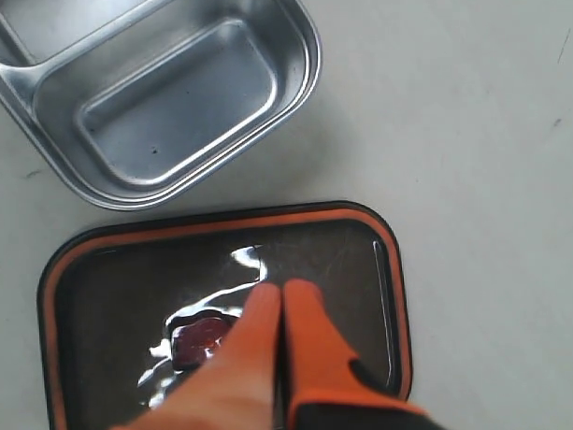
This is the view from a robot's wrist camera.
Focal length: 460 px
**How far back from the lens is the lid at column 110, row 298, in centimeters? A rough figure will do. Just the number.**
28

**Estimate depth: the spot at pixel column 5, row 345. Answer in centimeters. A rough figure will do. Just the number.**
28

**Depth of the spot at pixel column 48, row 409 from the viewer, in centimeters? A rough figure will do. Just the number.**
27

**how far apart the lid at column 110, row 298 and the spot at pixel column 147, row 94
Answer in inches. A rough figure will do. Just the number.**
5

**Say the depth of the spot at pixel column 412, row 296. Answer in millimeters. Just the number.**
322

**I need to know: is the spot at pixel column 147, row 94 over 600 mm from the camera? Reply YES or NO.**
NO

